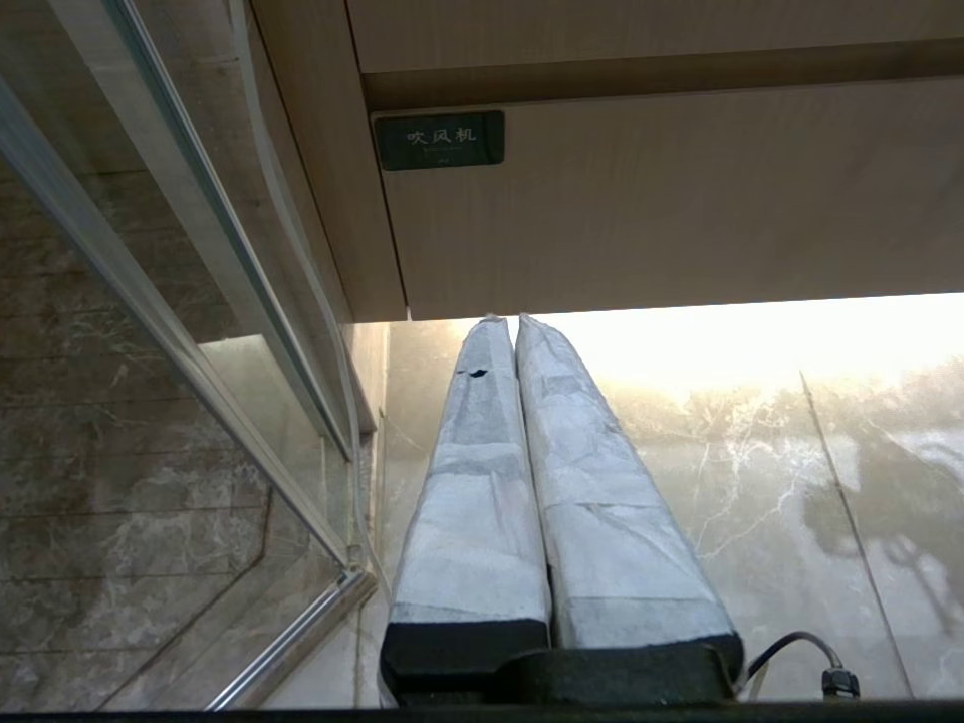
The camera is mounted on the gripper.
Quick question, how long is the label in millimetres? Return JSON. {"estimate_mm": 98}
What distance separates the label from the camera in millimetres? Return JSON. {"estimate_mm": 501}
